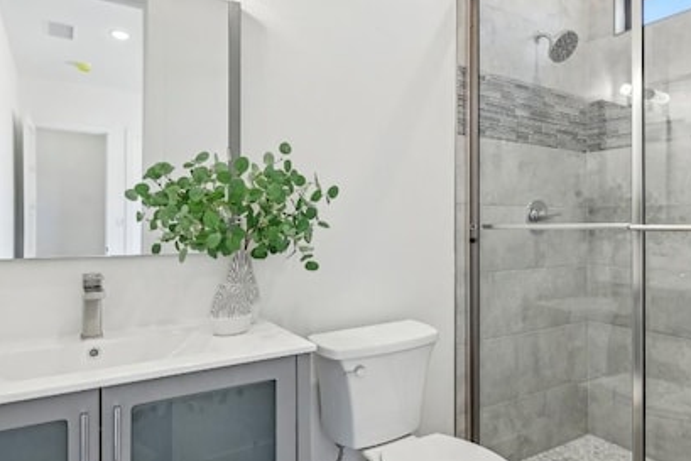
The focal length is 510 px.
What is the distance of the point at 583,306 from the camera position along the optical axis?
2051 mm

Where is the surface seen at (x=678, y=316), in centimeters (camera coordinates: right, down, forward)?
(126, 33, 185)

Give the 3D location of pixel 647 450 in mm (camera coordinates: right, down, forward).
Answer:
(1009, 731, 1642)

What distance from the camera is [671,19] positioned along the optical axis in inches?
68.6

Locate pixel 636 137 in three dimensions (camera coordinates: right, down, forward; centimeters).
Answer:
(96, -31, 162)

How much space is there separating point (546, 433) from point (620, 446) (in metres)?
0.31

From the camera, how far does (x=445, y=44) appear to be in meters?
2.02

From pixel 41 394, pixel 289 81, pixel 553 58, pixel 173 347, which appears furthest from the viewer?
pixel 553 58

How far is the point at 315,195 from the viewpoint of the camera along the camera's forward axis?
1.44m

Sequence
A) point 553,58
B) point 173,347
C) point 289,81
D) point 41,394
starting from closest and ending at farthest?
point 41,394 → point 173,347 → point 289,81 → point 553,58

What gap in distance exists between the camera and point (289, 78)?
1.66m

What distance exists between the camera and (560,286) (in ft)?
6.78

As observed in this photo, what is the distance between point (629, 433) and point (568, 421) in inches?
12.9

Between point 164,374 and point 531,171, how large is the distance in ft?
5.23

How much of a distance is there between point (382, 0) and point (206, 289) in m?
1.20

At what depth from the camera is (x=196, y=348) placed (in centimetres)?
131

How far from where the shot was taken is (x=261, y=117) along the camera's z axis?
5.28 ft

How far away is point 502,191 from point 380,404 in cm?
101

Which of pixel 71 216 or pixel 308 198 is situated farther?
pixel 308 198

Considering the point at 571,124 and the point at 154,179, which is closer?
the point at 154,179

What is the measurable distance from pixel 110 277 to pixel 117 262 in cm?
4

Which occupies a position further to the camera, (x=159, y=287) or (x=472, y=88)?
(x=472, y=88)

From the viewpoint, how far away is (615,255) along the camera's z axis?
1849 mm
